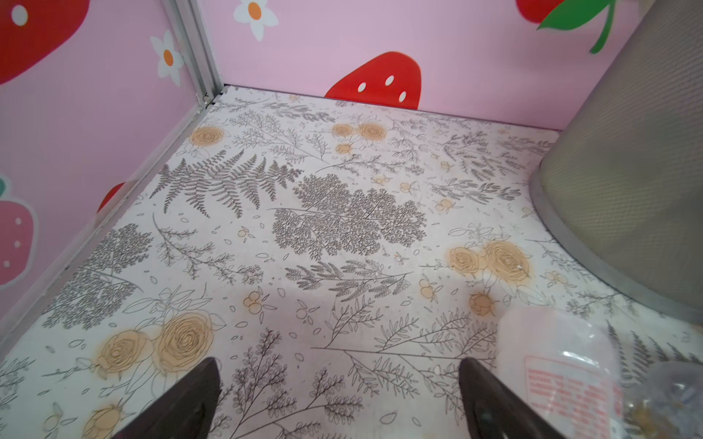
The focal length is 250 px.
Question: Give me the range from the camera to the point at [499, 226]. No need to be exact. Don't use digits.
Answer: Twenty-six centimetres.

Question: Depth of the point at [326, 137] from the viewer? No need to be exact. Don't use digits.
Answer: Thirty-three centimetres.

Question: Between the point at [621, 90] and the point at [307, 116], which is at greater depth?
Answer: The point at [307, 116].

Question: What's the camera's distance to the point at [387, 296]? No need to be exact. Don't use digits.
Answer: Twenty-one centimetres.

Question: Can you tell me whether the point at [215, 127] or the point at [445, 378] is closer to the camera?
Answer: The point at [445, 378].

Question: How long would a straight line from the point at [499, 226] to the point at [387, 296] be? No need to be exact. Don't use digits.
Answer: Fifteen centimetres.

